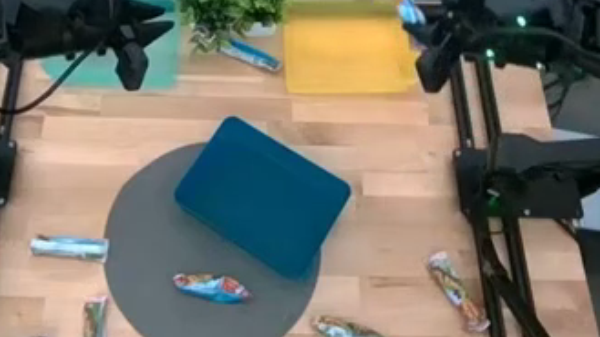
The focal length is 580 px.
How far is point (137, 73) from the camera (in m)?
0.684
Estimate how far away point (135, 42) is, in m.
0.688
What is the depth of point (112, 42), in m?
0.715
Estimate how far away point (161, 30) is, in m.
0.760
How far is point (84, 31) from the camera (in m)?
0.692
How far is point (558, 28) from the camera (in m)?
0.623
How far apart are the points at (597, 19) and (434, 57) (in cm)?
17.1
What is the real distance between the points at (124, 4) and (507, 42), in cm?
46.8
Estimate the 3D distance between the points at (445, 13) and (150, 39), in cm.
36.5
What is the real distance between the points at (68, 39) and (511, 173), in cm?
69.9
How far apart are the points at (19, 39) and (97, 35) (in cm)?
9.2
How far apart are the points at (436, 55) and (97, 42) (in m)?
0.413
